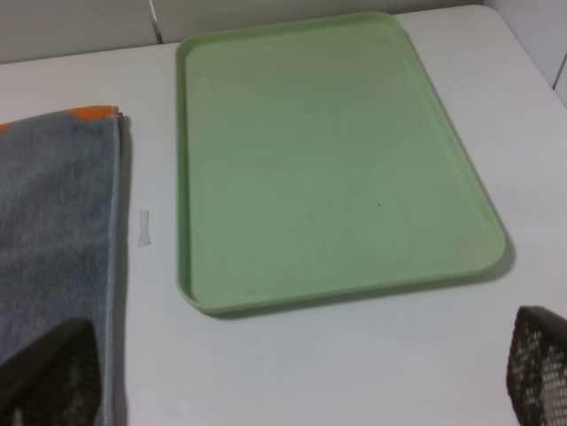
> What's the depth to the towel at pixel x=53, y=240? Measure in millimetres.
458 mm or so.
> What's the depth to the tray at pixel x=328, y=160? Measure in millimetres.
514 mm or so.
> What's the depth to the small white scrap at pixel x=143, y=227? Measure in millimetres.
474 mm or so.
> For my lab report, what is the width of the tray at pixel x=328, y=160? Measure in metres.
I'd put it at 0.266 m.
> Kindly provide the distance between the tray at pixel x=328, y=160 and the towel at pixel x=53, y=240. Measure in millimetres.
Best guess: 253 mm.
